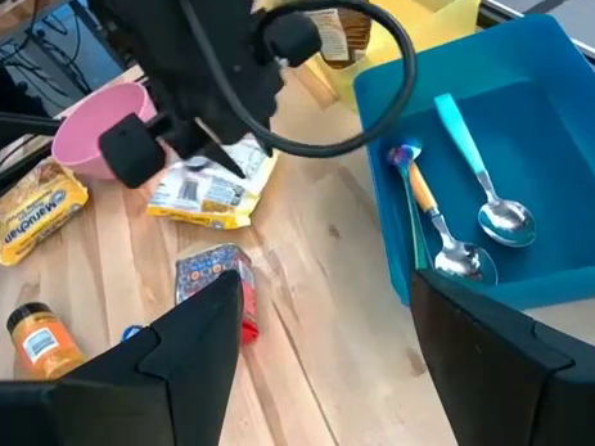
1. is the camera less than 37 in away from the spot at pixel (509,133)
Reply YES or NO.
YES
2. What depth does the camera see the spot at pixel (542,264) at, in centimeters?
32.3 cm
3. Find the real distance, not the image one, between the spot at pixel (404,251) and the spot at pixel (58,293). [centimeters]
40.9 cm
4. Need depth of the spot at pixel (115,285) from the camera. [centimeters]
47.6 cm
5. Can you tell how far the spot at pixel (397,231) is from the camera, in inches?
15.0 in
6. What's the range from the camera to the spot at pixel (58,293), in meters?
0.502 m
